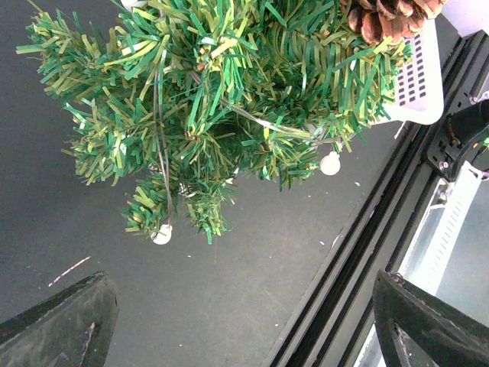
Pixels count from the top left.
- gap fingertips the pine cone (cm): 11.2
